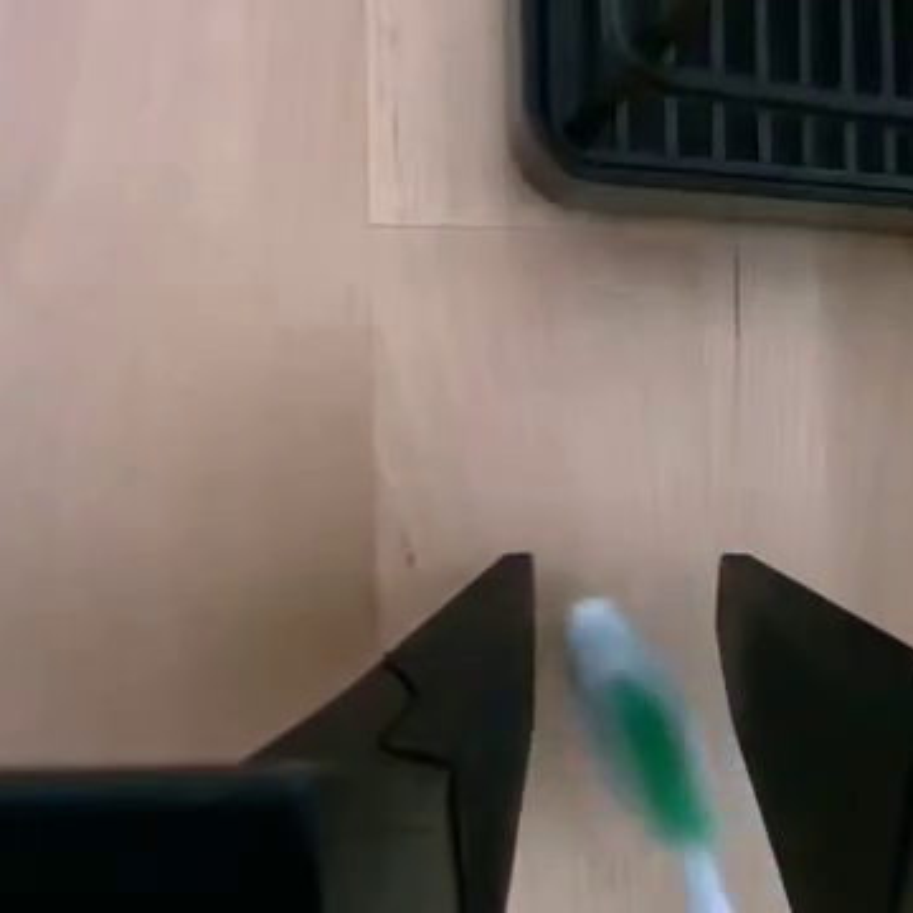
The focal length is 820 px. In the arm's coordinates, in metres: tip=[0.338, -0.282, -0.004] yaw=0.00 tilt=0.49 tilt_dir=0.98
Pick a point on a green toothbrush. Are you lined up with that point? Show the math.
Green toothbrush: at (627, 698)
Spot straight below the gripper: (618, 581)
Error right in the picture ≈ 0.001 m
Error up in the picture ≈ -0.016 m
Picture right, in the arm's axes = (cos(yaw), sin(yaw)) = (cos(0.00), sin(0.00)) = (1.000, 0.000)
Picture up, in the arm's axes = (-sin(yaw), cos(yaw)) = (0.000, 1.000)
Move = error right · picture right + error up · picture up = 0.001 · (1.000, 0.000) + (-0.016) · (0.000, 1.000) = (0.001, -0.016) m
Goal = tip + move = (0.338, -0.282) + (0.001, -0.016) = (0.339, -0.298) m
Distance to move = √(0.001² + (-0.016)²) = 0.016 m
Lined up (within 0.02 m)? 0.016 < 0.02, so yes
